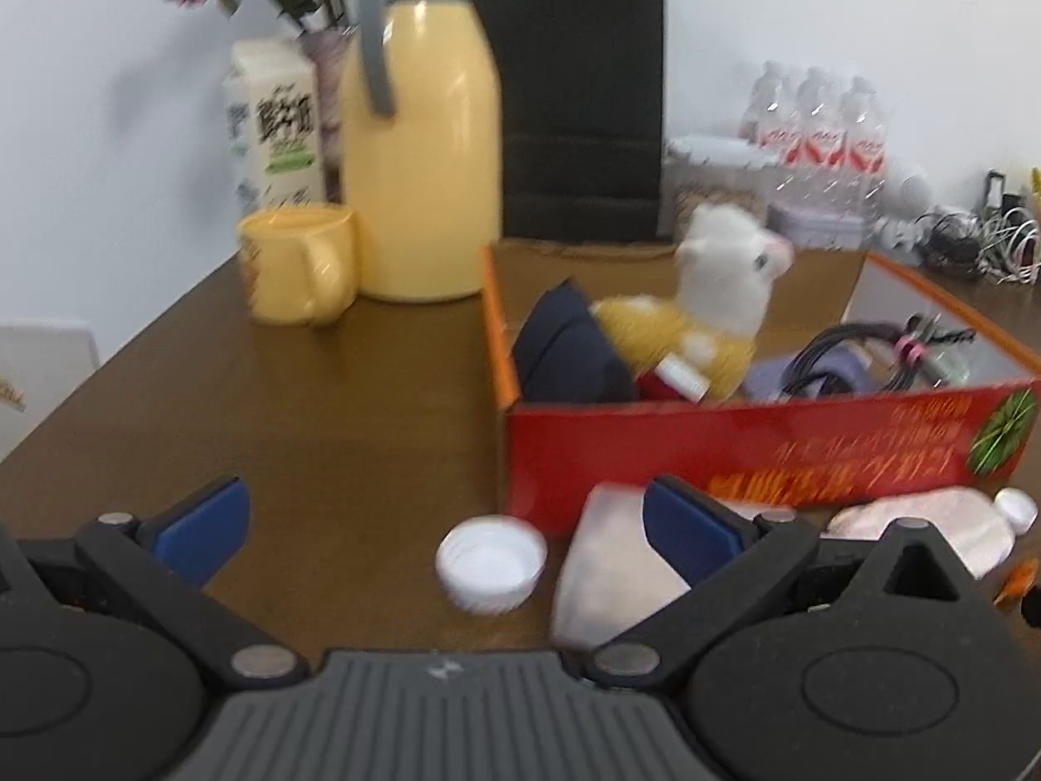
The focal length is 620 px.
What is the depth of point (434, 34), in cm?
45.1
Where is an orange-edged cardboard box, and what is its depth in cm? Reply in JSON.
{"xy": [804, 453], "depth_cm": 23.6}
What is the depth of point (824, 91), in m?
0.608
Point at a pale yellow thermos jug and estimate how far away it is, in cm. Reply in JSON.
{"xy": [421, 108], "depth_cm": 46.1}
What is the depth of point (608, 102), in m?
0.576
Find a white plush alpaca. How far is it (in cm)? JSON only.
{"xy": [730, 262], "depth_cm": 31.0}
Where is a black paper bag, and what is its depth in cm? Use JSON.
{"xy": [574, 18], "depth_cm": 55.0}
